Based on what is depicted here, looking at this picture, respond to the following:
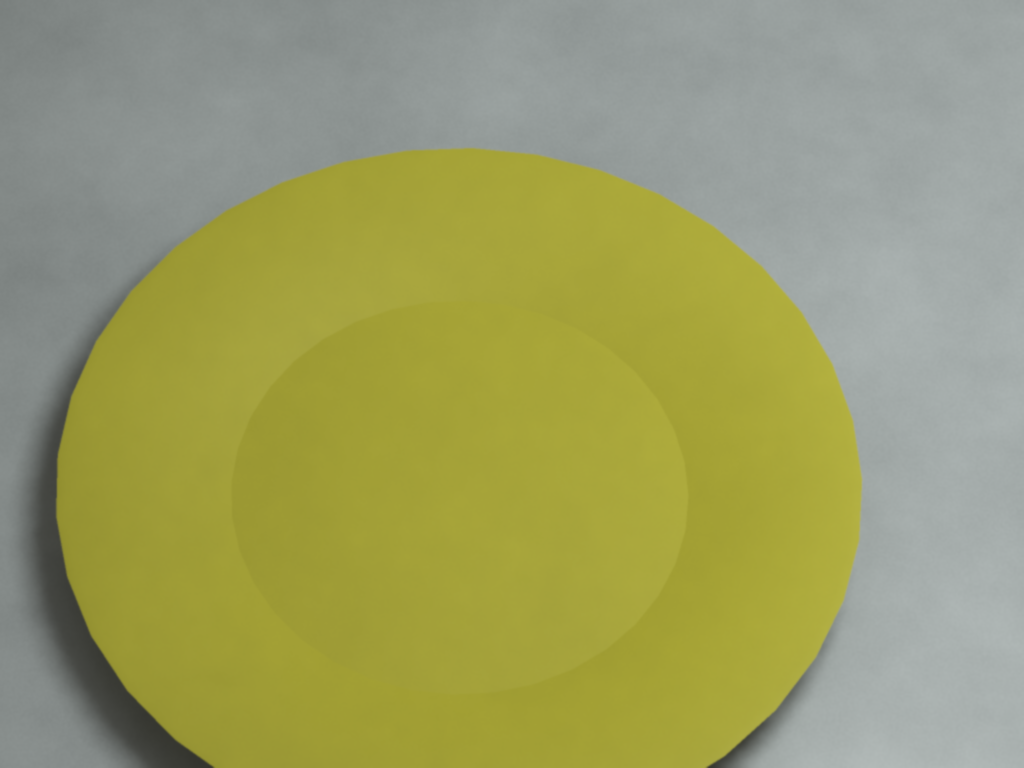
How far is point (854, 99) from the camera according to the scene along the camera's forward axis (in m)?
0.954

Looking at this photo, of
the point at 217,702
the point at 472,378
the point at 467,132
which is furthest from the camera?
the point at 467,132

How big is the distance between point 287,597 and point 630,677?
0.105m

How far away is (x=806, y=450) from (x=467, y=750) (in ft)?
0.468

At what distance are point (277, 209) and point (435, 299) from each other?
0.191 ft

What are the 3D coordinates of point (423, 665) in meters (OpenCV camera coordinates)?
(-0.026, 0.082, 0.830)

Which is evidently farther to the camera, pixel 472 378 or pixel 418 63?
pixel 418 63

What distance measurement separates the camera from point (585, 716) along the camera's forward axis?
816 mm

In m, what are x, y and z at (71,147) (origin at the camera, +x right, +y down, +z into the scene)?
(-0.145, -0.078, 0.935)

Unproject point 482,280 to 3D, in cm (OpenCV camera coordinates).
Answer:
(-0.9, -3.3, 90.2)

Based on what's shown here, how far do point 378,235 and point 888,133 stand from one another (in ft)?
0.581

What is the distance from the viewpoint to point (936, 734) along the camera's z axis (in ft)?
2.710

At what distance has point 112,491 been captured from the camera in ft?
2.783

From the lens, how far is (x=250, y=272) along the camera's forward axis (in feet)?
2.933

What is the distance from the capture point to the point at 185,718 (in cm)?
80.6

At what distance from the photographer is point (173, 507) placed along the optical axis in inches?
33.48

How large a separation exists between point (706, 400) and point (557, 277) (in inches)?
2.55

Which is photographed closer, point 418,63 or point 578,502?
point 578,502

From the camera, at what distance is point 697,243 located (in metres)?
0.901

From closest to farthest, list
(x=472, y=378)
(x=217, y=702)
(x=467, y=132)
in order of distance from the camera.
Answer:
(x=217, y=702) < (x=472, y=378) < (x=467, y=132)

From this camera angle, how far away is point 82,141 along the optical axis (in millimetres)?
937

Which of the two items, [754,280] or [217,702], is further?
[754,280]

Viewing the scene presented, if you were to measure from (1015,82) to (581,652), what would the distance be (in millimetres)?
267
